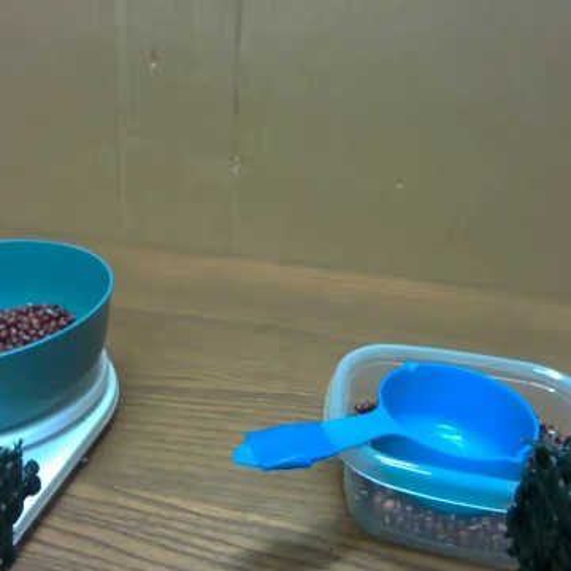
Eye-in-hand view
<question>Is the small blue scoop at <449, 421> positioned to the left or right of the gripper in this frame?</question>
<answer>right</answer>
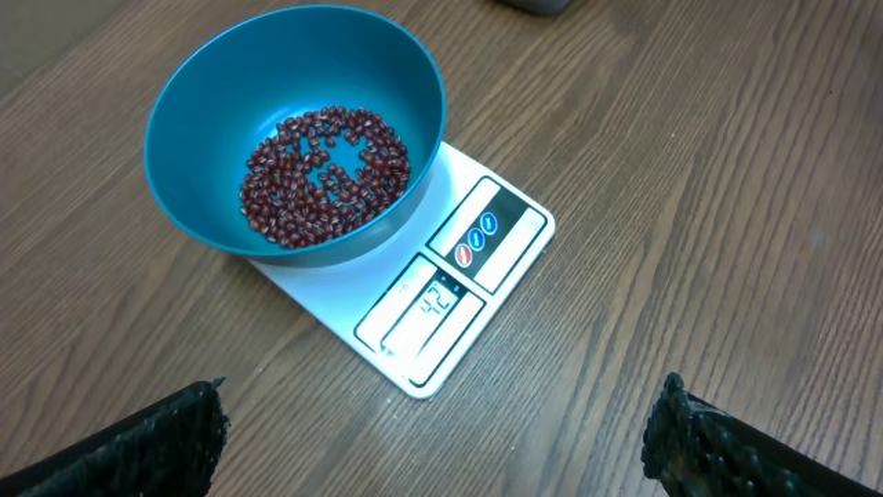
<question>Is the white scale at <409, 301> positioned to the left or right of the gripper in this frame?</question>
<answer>left</answer>
